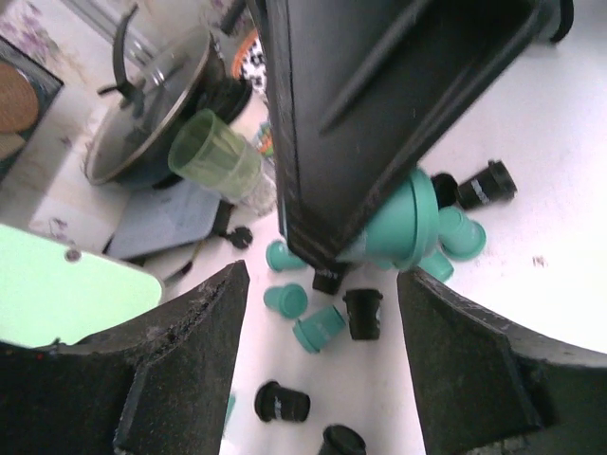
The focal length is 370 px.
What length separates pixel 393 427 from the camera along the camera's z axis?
285 mm

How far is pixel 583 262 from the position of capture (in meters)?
0.262

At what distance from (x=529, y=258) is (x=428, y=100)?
0.798 ft

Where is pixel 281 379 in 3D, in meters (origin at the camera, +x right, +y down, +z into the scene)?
(-0.023, 0.149, 0.365)

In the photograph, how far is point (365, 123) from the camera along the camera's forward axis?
0.315 ft

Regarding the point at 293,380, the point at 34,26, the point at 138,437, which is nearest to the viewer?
the point at 138,437

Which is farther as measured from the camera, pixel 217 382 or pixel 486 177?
pixel 486 177

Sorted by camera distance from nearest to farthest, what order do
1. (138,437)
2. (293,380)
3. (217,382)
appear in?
(138,437), (217,382), (293,380)

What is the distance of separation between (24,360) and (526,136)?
386mm

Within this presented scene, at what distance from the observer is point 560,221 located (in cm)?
28.3

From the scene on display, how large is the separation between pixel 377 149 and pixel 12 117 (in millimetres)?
585

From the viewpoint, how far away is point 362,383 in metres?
0.316

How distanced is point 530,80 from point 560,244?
0.179 m

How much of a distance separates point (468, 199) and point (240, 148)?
0.257m

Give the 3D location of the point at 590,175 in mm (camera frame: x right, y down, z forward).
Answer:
(223, -41, 286)

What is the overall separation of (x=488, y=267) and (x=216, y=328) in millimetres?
261

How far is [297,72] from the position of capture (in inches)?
3.69

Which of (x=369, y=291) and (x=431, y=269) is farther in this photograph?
(x=369, y=291)

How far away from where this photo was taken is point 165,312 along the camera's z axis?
9.3cm

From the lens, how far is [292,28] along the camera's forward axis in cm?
9.2

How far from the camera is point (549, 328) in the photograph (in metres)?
0.255

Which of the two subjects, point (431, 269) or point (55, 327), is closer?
point (431, 269)

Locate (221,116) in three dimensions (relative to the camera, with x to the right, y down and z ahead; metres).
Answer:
(-0.101, -0.138, 0.455)
